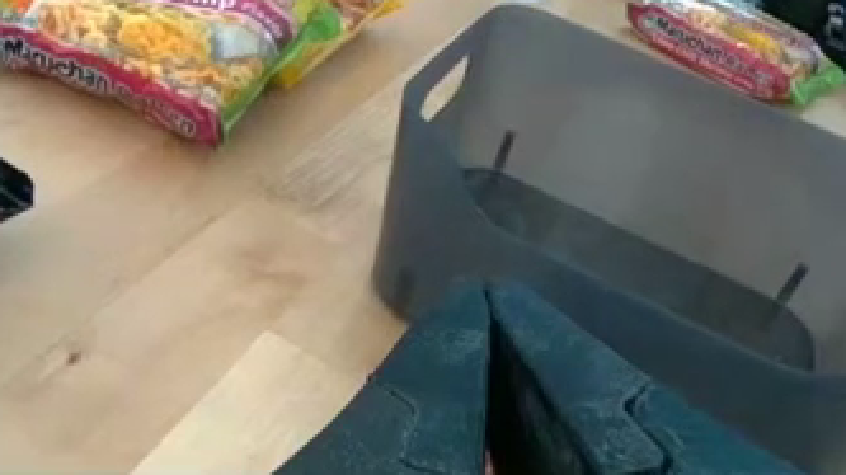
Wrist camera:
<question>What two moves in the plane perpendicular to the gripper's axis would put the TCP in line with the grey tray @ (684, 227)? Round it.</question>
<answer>right by 12 cm and down by 9 cm</answer>
